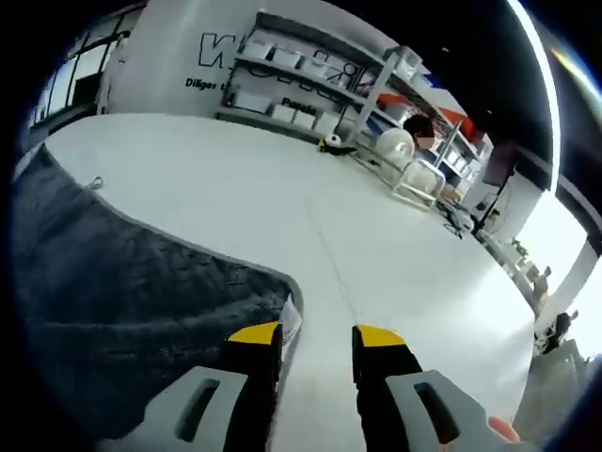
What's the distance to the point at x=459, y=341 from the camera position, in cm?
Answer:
Roughly 20.4 cm from the viewpoint.
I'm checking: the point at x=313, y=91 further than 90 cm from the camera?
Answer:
yes
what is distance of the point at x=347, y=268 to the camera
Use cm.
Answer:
I'd estimate 25.1 cm.
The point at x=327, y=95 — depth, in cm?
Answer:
Depth: 217.5 cm.
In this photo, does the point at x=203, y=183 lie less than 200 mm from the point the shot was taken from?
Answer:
no
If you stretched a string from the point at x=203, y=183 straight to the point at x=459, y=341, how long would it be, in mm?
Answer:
473 mm
